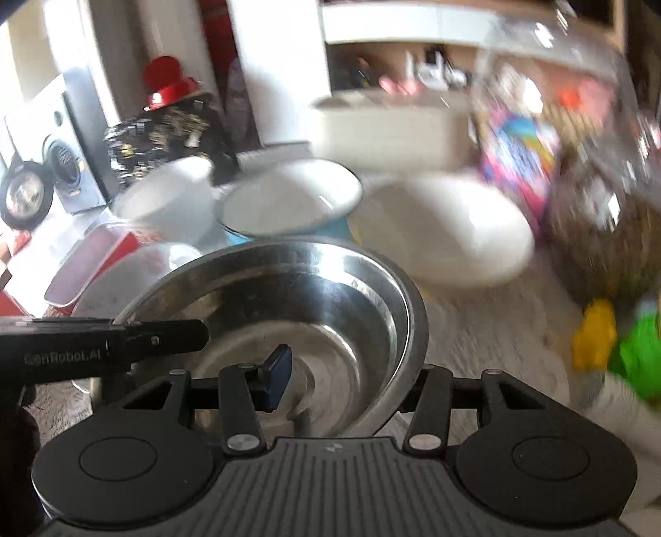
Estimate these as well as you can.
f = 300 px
- distance from camera to the surface at (349, 313) (centimeters): 15.4
- the surface at (116, 474) depth (from camera) (centimeters): 3.8
- distance the surface at (449, 238) to the surface at (403, 69) (centimeters): 168.8
- depth to the surface at (403, 69) (centimeters): 147.5
- viewer distance to the surface at (480, 323) (centimeters): 23.9
